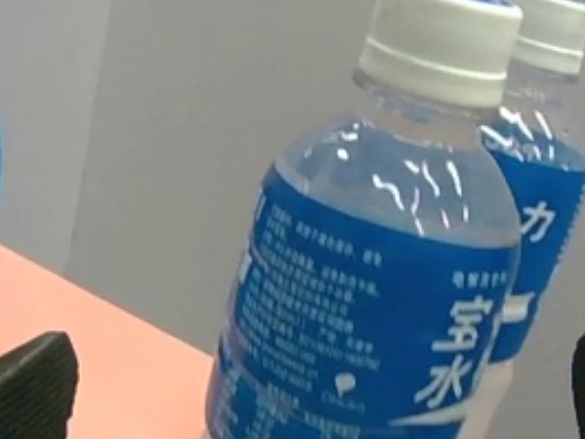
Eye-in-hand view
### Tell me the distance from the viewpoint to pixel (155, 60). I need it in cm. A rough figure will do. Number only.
89

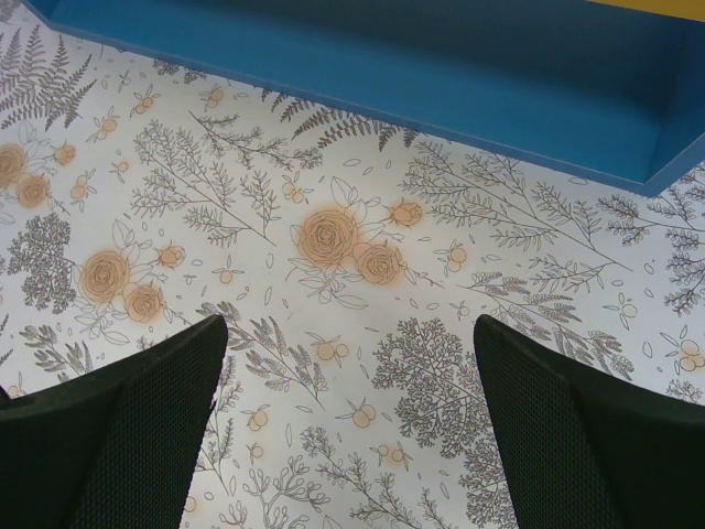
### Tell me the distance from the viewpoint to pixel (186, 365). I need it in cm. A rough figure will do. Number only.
11

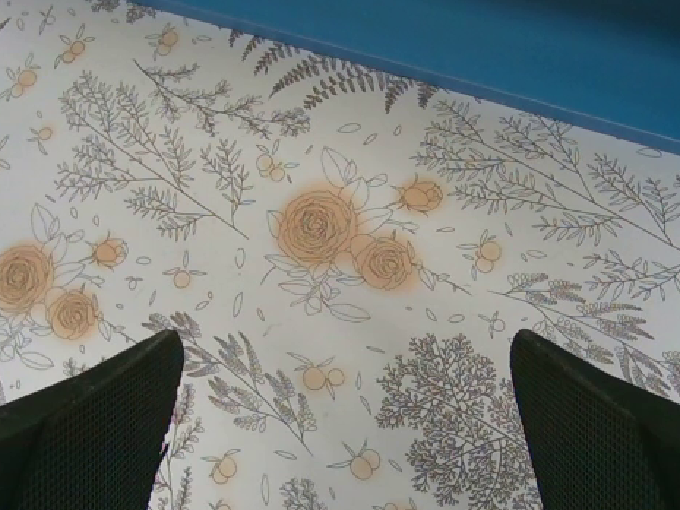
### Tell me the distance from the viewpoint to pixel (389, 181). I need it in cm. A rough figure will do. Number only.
30

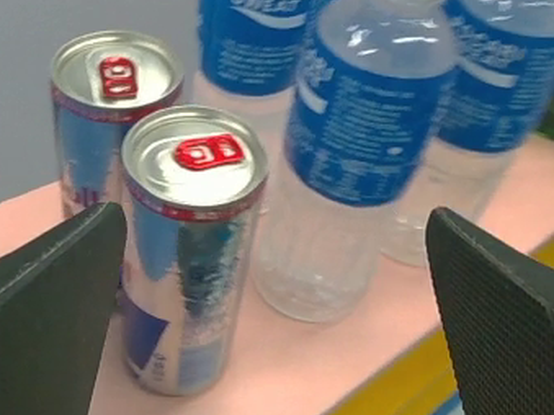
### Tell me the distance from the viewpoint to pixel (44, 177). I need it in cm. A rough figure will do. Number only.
78

